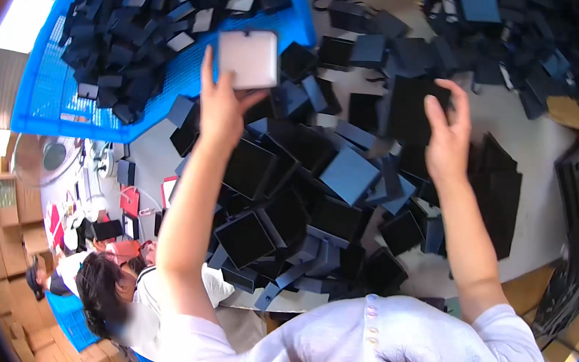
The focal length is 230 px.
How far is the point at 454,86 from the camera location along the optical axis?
0.221 metres

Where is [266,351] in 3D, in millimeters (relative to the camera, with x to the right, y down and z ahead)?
(-34, 194, 208)

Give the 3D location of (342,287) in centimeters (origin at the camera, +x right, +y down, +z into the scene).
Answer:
(11.7, 25.0, 48.2)

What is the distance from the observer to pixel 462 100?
219mm

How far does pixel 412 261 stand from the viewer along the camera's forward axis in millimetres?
512

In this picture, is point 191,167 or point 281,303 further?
point 281,303

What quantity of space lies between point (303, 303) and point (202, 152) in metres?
0.514

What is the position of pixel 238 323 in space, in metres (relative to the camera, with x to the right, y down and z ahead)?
(-0.196, 0.501, 0.685)

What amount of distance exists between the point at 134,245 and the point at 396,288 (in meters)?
0.957

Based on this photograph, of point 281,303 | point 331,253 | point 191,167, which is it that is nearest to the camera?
point 191,167

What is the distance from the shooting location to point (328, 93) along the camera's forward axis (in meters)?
0.546

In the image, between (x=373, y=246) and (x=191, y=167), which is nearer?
(x=191, y=167)

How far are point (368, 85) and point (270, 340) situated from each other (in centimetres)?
55.4

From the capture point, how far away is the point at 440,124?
22.7cm

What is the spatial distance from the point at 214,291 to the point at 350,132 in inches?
22.04

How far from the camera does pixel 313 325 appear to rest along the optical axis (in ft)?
0.785

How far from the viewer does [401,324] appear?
0.211m

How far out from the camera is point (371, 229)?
0.547m

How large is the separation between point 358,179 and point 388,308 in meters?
0.237

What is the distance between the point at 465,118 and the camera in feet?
0.722

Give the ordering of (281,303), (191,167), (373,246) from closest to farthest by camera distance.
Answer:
(191,167) → (373,246) → (281,303)

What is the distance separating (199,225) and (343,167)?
0.926 feet
